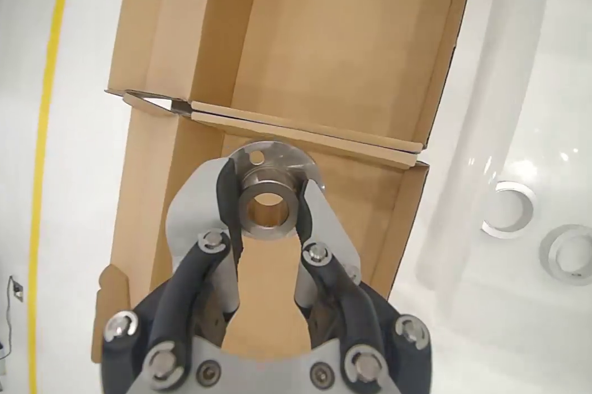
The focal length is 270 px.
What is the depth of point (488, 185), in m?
0.231
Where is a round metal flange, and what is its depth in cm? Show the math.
Location: (272, 171)
Opposite edges: (272, 141), (287, 235)
Size in pixels = √((287 - 272)² + (235 - 141)²) = 95 px
Real size ≈ 4.5 cm
Depth = focal length × real size / size in pixels = 270 × 4.5 / 95 = 12.8 cm
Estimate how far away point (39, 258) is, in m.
1.642
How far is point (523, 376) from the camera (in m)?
0.225
